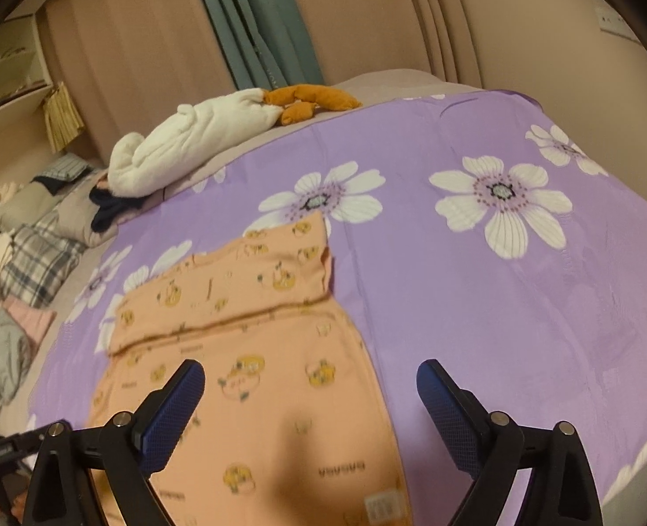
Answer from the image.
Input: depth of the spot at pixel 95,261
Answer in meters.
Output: 0.636 m.
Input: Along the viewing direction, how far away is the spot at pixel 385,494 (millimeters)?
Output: 118 mm.
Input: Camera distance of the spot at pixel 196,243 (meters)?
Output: 0.457 m.
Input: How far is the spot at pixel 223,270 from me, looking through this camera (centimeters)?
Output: 34.1 cm.
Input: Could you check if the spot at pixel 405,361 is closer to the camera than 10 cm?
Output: No.
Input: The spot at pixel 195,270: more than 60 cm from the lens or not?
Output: No.
